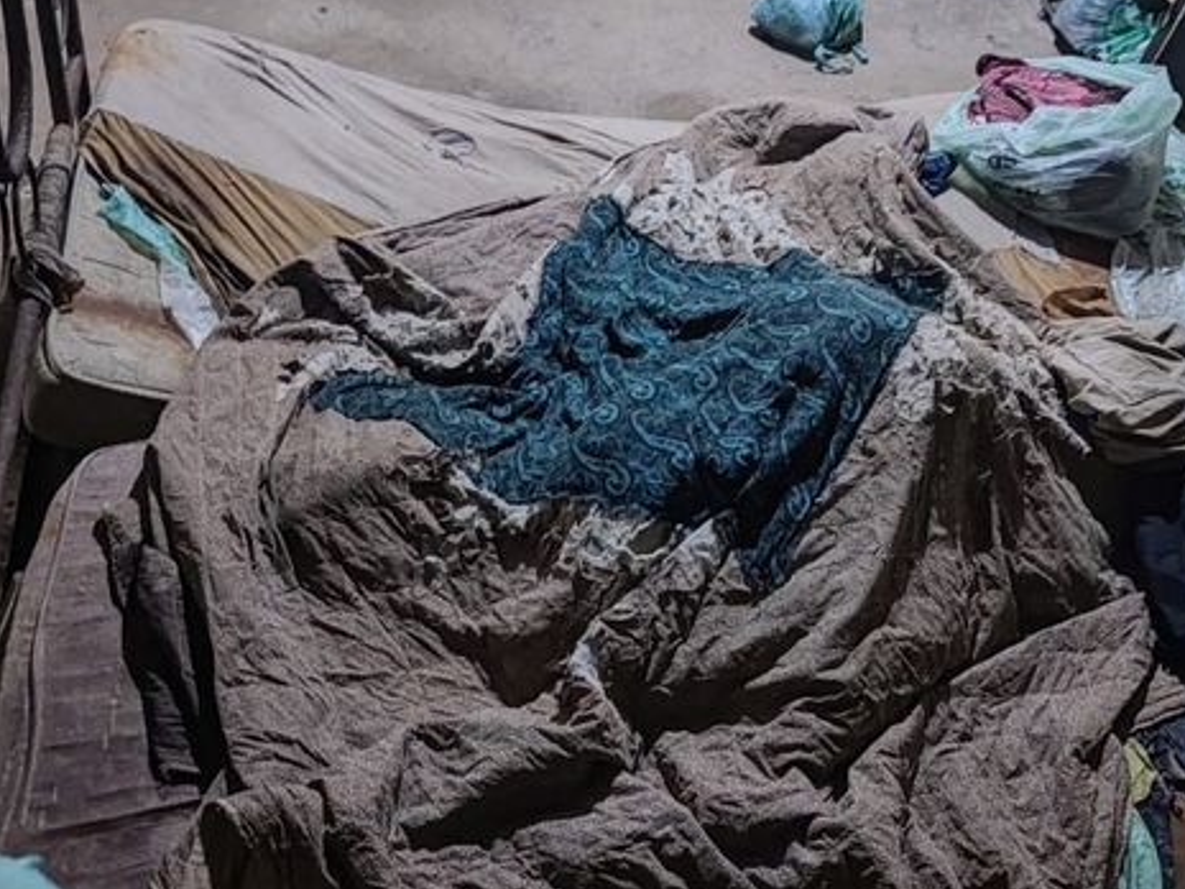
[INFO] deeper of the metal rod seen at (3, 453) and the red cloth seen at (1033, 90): the red cloth
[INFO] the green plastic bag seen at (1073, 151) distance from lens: 2.9 m
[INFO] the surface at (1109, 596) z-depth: 2.2 m
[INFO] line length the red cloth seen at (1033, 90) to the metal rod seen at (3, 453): 1.8 m
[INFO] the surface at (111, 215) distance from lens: 2.6 m
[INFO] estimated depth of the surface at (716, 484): 2.1 m
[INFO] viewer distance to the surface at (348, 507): 2.1 m
